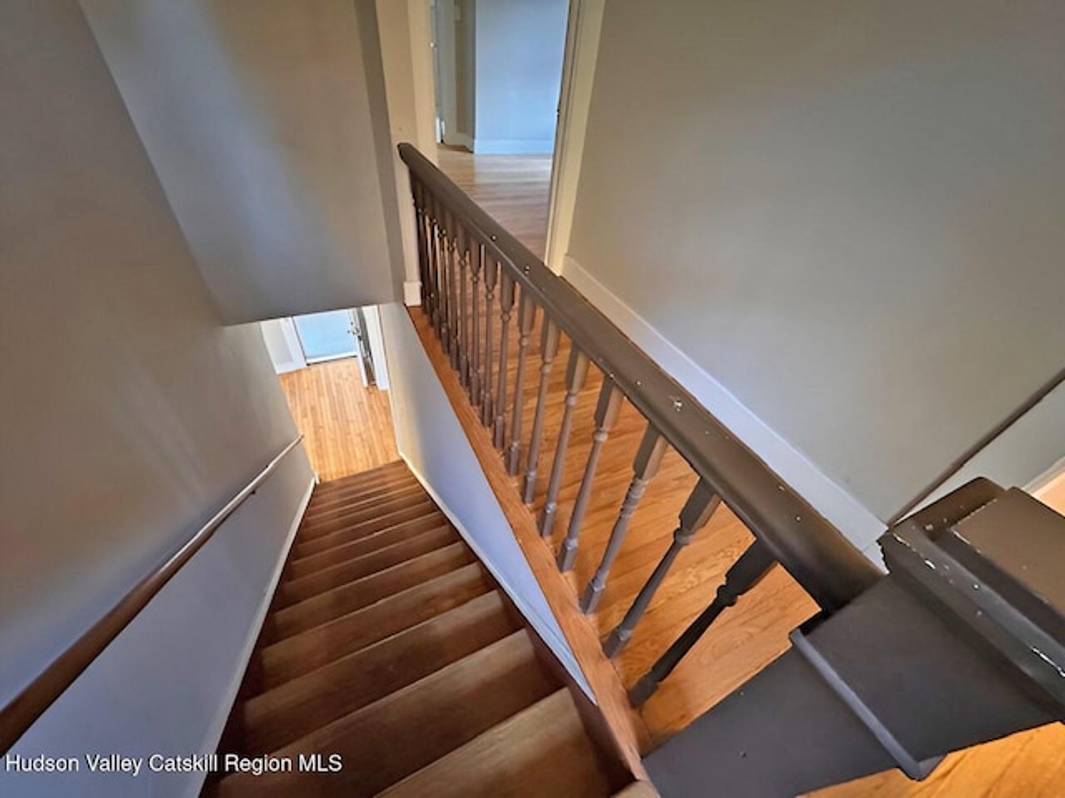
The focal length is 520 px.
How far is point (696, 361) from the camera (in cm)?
243.9
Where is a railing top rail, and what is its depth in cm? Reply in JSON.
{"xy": [673, 413], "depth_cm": 105.2}
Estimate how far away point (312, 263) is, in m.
3.140
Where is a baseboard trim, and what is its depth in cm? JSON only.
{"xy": [736, 419], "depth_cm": 231.2}
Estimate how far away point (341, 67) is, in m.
2.541
